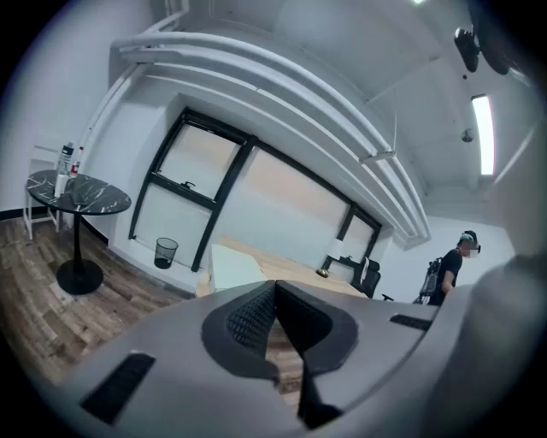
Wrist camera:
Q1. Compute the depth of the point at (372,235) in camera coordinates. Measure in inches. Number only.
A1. 76.6

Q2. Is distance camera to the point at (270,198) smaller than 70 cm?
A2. No.

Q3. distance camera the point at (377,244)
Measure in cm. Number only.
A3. 187.3

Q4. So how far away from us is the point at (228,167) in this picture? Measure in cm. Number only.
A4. 126.8

